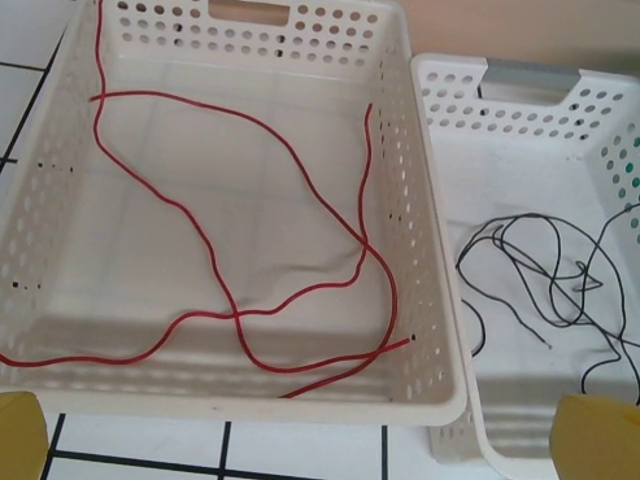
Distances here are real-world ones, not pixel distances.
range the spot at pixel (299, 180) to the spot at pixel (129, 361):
0.189 m
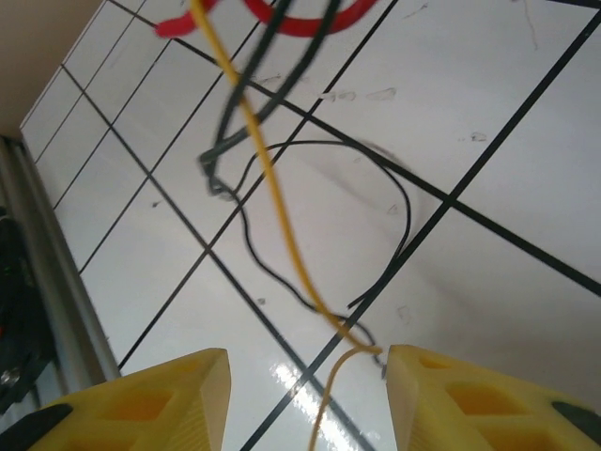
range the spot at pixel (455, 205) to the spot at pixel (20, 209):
0.435 m
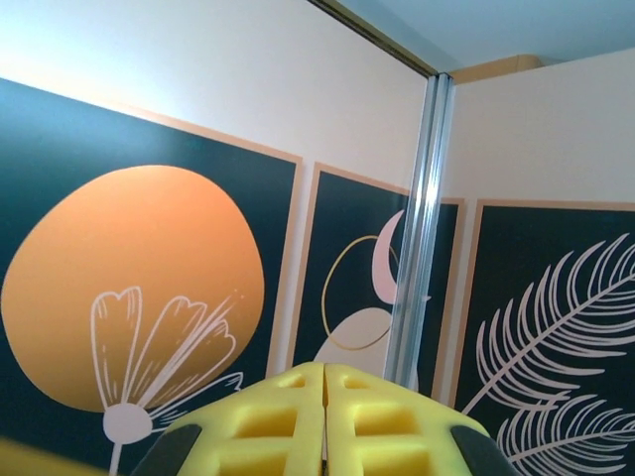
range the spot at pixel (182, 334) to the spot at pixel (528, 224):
0.492 m
